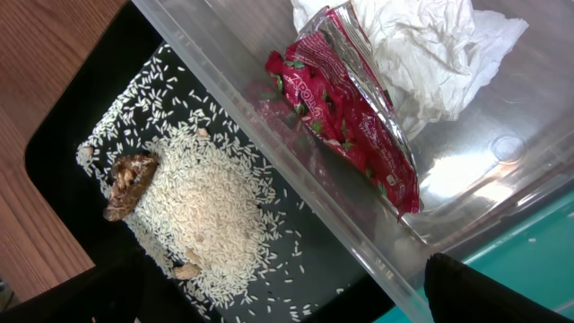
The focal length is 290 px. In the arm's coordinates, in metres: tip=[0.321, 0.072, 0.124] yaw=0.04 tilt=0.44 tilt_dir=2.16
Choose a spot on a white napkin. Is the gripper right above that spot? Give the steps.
White napkin: pixel (441, 41)
Going straight down, the gripper lands at: (327, 194)
Offset right in the image ≈ 0.066 m
Offset up in the image ≈ 0.097 m
Image right, in the arm's axes = (cos(yaw), sin(yaw)) = (cos(0.04), sin(0.04)) = (0.999, 0.040)
Image up, in the arm's axes = (-sin(yaw), cos(yaw)) = (-0.040, 0.999)
Move = offset right * image right + offset up * image up = 0.066 * (0.999, 0.040) + 0.097 * (-0.040, 0.999) = (0.062, 0.100) m
Goal = tip + move = (0.321, 0.072) + (0.062, 0.100) = (0.383, 0.172) m
Distance to move = sqrt(0.062^2 + 0.100^2) = 0.118 m
Lined up (within 0.02 m)? 0.118 >= 0.02, so no
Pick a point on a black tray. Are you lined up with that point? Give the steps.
Black tray: pixel (130, 40)
Going straight down, the gripper lands at: (327, 194)
Offset right in the image ≈ -0.153 m
Offset up in the image ≈ 0.116 m
Image right, in the arm's axes = (cos(yaw), sin(yaw)) = (cos(0.04), sin(0.04)) = (0.999, 0.040)
Image up, in the arm's axes = (-sin(yaw), cos(yaw)) = (-0.040, 0.999)
Move = offset right * image right + offset up * image up = -0.153 * (0.999, 0.040) + 0.116 * (-0.040, 0.999) = (-0.157, 0.110) m
Goal = tip + move = (0.321, 0.072) + (-0.157, 0.110) = (0.164, 0.182) m
Distance to move = sqrt((-0.157)^2 + 0.110^2) = 0.192 m
Lined up (within 0.02 m)? 0.192 >= 0.02, so no
